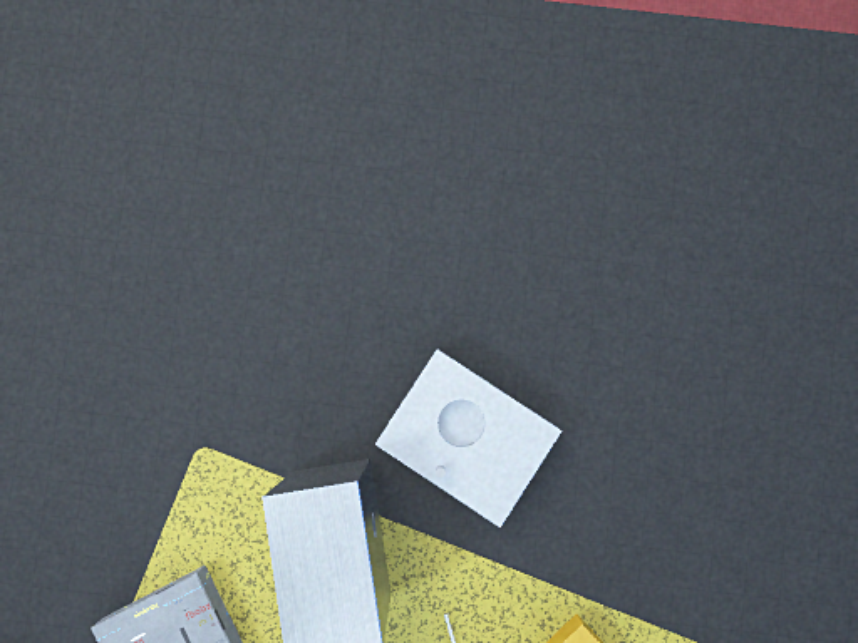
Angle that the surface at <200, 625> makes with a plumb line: 90°
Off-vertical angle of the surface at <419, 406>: 90°
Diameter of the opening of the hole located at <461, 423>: 0.03 m
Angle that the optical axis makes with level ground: 87°
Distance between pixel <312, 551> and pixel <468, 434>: 0.12 m
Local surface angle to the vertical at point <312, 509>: 90°
